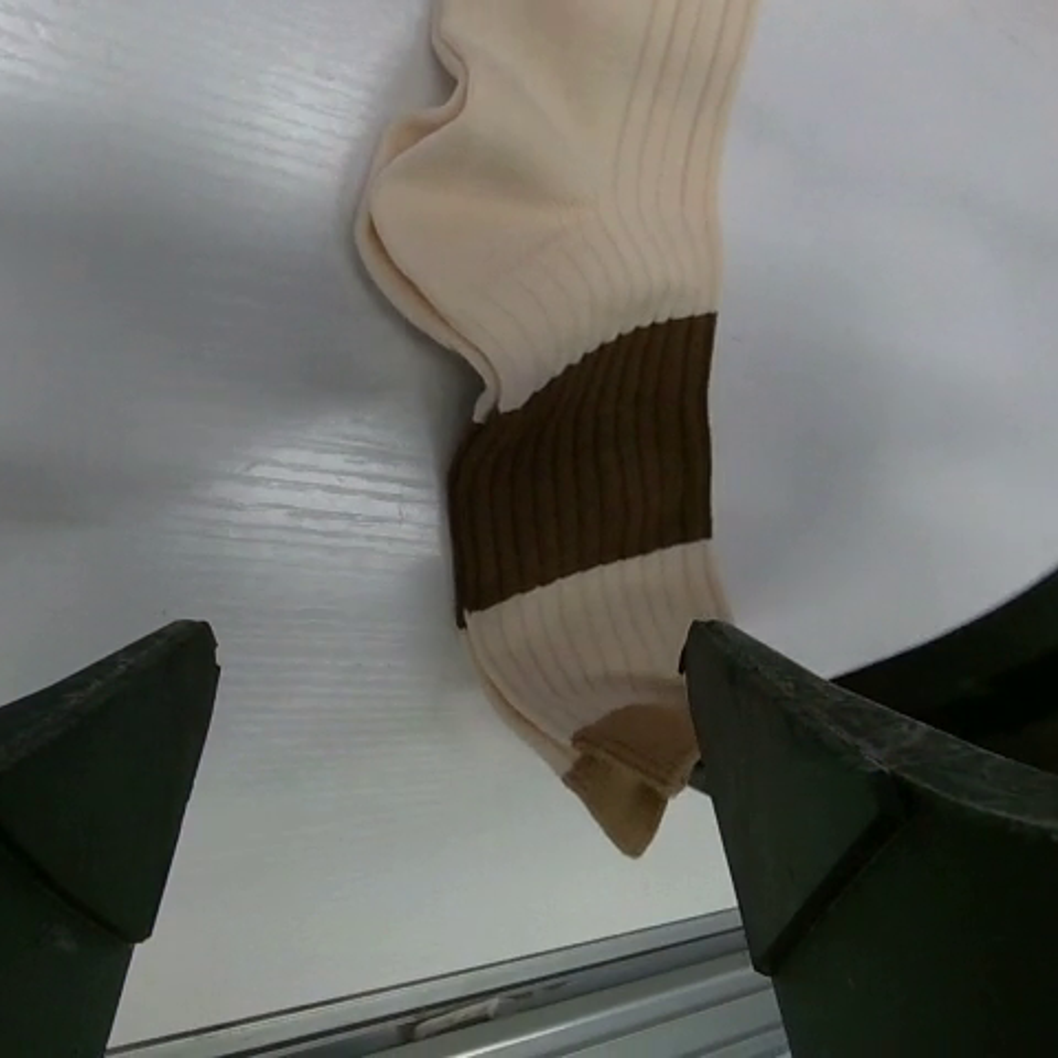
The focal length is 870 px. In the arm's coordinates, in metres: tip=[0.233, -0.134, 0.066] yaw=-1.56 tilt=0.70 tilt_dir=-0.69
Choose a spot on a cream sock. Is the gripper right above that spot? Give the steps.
Cream sock: at (576, 265)
Spot straight below the gripper: (332, 529)
Error right in the image: about 0.060 m
Error up in the image: about 0.056 m
Image right, in the arm's axes = (cos(yaw), sin(yaw)) = (cos(-1.56), sin(-1.56)) = (0.011, -1.000)
Image up, in the arm's axes = (-sin(yaw), cos(yaw)) = (1.000, 0.011)
Move = error right * image right + error up * image up = 0.060 * (0.011, -1.000) + 0.056 * (1.000, 0.011) = (0.057, -0.059) m
New position = tip + move = (0.233, -0.134) + (0.057, -0.059) = (0.290, -0.193) m
Length of the move = sqrt(0.057^2 + (-0.059)^2) = 0.082 m
Lined up (within 0.02 m)? 0.082 >= 0.02, so no
